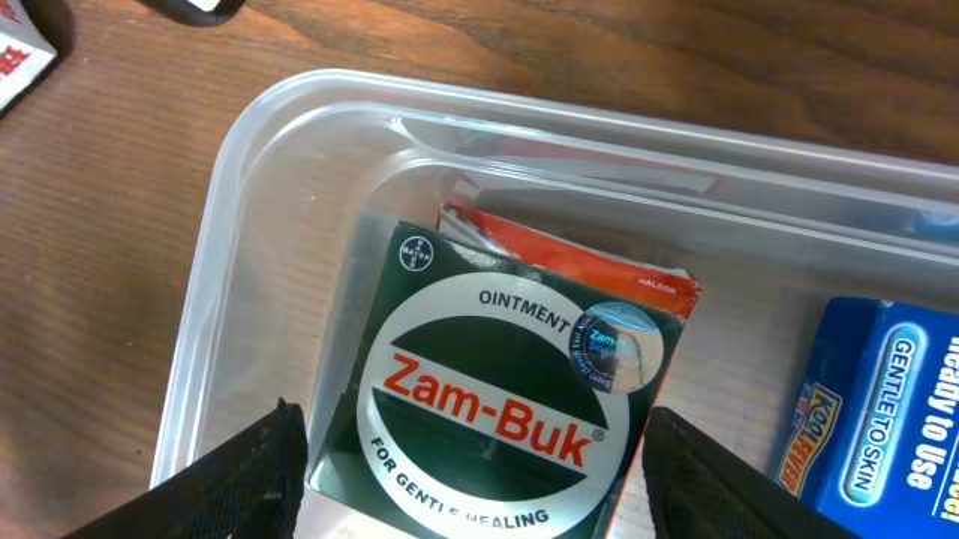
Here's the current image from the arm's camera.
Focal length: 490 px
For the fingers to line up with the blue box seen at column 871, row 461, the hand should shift 9.4 cm right.
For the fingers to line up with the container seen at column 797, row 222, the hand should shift 9.6 cm right.
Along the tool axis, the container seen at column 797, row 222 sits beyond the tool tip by 6.6 cm.
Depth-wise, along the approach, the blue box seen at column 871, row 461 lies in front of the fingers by 1.3 cm.
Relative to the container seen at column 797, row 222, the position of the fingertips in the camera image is lower.
